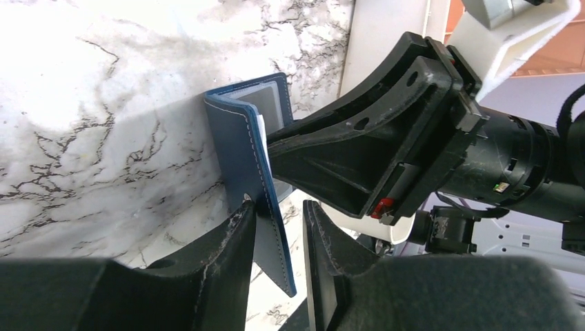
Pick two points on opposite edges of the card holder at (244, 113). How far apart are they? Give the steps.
True span ~ 13.2 cm
Opposite edges: (244, 81), (278, 285)
Span in pixels = sqrt((278 - 244)**2 + (285 - 81)**2) = 207 px
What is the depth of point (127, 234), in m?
0.15
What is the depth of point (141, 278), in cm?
4.0
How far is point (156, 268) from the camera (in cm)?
7.2
